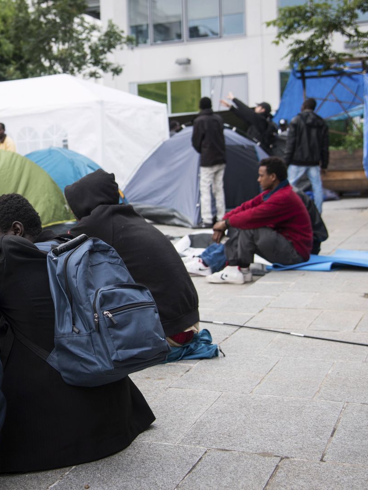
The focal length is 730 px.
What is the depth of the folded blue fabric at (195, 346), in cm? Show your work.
Opposite edges: (165, 362), (211, 337)
Real size across the line of sight ~ 34.1 cm
Size in pixels = sqrt((211 - 165)**2 + (362 - 337)**2) = 52 px
Distance = focal length * real size / size in pixels = 730 * 34.1 / 52 = 478.7 cm
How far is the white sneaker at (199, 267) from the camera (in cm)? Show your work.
Opposite edges: (185, 267), (210, 267)
Real size across the line of sight ~ 26.2 cm
Size in pixels = 210 - 185 = 25 px
Distance = focal length * real size / size in pixels = 730 * 26.2 / 25 = 765.0 cm
